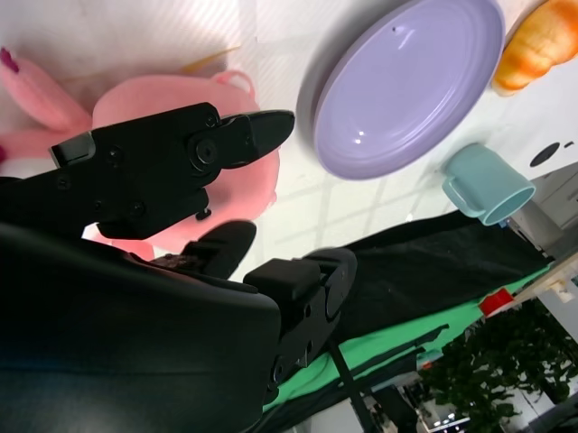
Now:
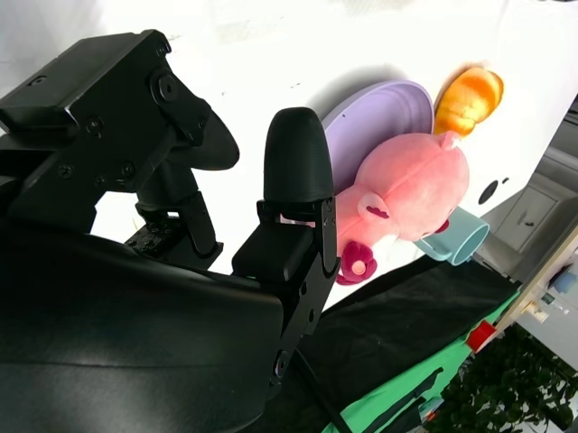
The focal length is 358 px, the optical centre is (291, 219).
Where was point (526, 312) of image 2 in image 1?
[550, 290]
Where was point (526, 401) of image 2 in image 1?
[525, 371]
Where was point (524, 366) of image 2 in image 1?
[532, 340]
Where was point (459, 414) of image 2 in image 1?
[455, 369]
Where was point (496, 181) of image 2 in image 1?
[557, 144]
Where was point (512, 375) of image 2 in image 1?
[518, 346]
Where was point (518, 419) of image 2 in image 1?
[513, 385]
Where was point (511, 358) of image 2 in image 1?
[522, 330]
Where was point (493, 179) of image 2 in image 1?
[554, 141]
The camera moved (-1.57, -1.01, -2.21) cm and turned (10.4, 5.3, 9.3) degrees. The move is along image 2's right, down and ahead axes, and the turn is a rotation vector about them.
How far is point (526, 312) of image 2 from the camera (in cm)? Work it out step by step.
Same point in image 1: (550, 290)
Lens distortion: small
With the camera's turn undone = (550, 290) rotated by (-10.4, -5.3, -9.3) degrees = (525, 313)
Shift in x = 525 - 526 = -1 px, too small to triangulate
Estimated depth ~ 237.9 cm
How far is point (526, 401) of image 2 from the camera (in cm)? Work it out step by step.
Same point in image 1: (525, 371)
Lens distortion: small
With the camera's turn undone = (525, 371) rotated by (-10.4, -5.3, -9.3) degrees = (525, 402)
Shift in x = 525 - 526 = -1 px, too small to triangulate
Estimated depth ~ 417.9 cm
